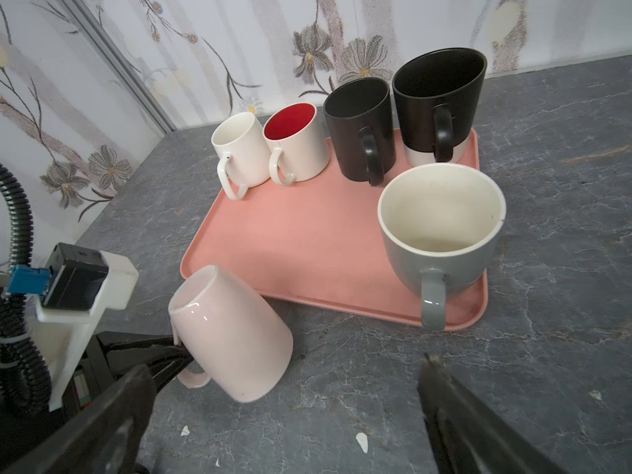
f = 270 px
Q1. With respect to the mug @ x=232, y=328, where is the tray @ x=286, y=229 in depth from the camera: closer or farther?
A1. farther

Q2. quick one: in the image, would the tray @ x=286, y=229 go down or up to get to the mug @ x=232, y=328?
A2. down

Q3. Is the width of the mug @ x=232, y=328 small enough for fingers that open to 9 cm? Return a boolean.
A3. false

